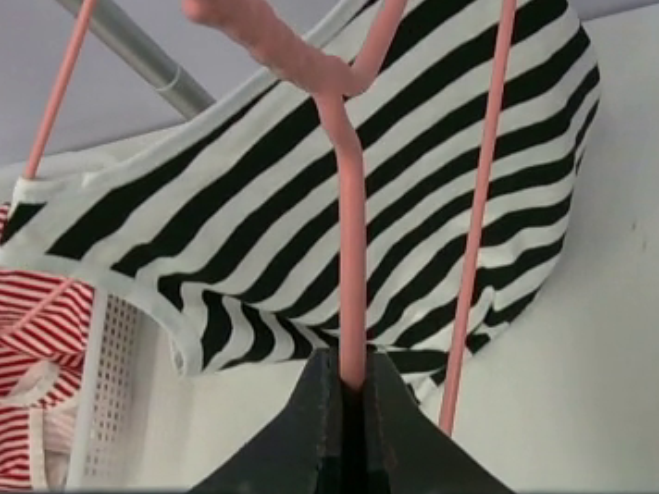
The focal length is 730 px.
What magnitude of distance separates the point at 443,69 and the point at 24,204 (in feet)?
0.706

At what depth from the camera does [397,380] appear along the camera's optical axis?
0.400 ft

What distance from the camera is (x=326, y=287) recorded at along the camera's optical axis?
0.468 meters

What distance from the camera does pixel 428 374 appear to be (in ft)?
1.883

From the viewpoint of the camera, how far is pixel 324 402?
4.32 inches

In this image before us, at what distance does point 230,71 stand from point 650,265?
16.96 inches

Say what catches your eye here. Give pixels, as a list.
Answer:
- empty pink hanger (354, 224)

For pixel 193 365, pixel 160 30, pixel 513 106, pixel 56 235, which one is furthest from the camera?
pixel 160 30

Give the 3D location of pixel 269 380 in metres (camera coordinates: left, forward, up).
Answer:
(0.054, 0.659, -0.121)

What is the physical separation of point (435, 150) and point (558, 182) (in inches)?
3.61

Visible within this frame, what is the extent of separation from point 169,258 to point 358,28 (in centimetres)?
15.6

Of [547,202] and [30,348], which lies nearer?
[547,202]

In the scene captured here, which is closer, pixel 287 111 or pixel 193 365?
pixel 287 111

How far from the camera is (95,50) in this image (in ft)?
2.270

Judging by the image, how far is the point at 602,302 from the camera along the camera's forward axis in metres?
0.562

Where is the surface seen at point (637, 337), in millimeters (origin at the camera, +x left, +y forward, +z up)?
(-236, 541, -69)

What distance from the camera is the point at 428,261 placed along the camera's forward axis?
51.1 cm

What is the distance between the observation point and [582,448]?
0.530 m
